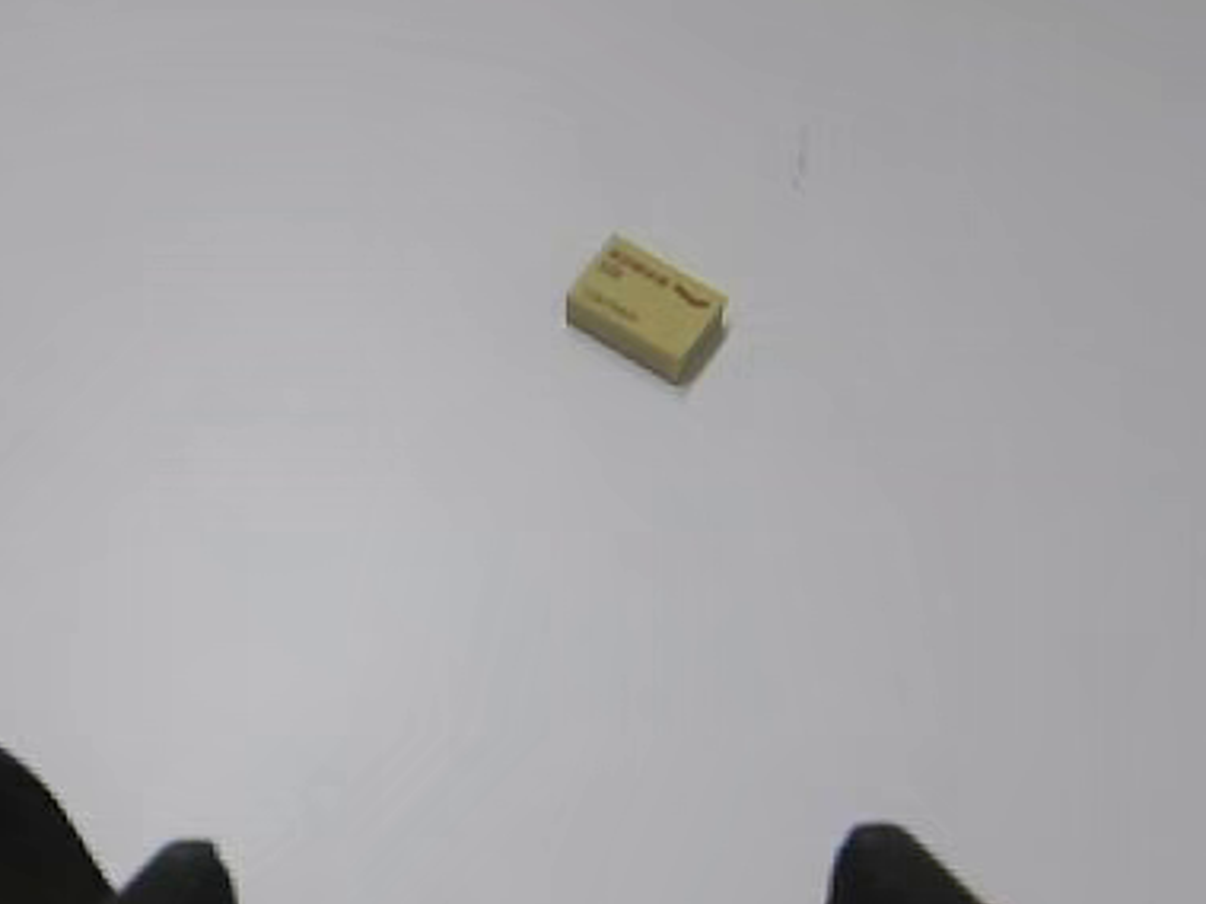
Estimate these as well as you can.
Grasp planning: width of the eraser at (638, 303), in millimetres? 23 millimetres.
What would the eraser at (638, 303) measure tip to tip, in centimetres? 3.4 centimetres.
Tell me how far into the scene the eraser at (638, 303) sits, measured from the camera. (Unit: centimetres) 36.0 centimetres.
